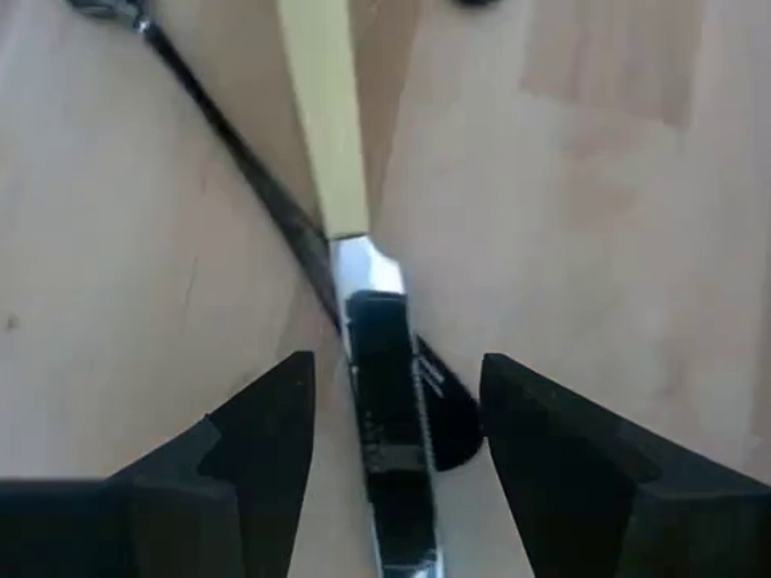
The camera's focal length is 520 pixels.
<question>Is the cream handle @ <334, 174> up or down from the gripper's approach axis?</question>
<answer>up</answer>
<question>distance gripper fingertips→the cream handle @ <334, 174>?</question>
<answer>51 mm</answer>
